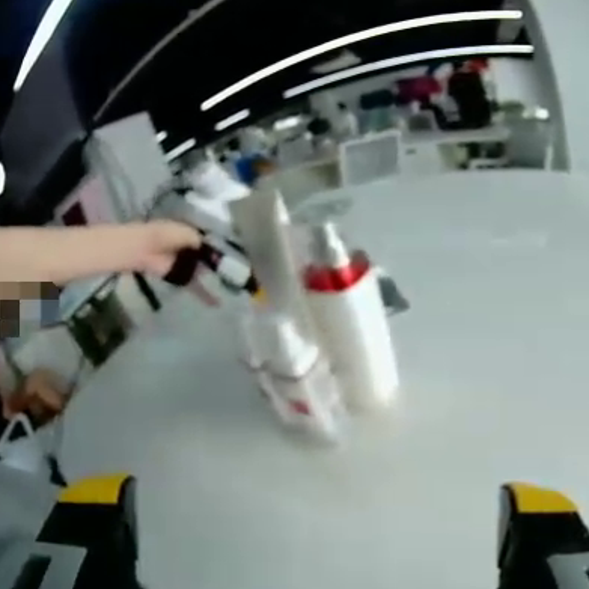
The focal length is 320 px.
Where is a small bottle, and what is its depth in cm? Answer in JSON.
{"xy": [302, 378], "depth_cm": 20.4}
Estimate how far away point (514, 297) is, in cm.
31.1
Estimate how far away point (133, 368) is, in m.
0.475
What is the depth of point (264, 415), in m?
0.296
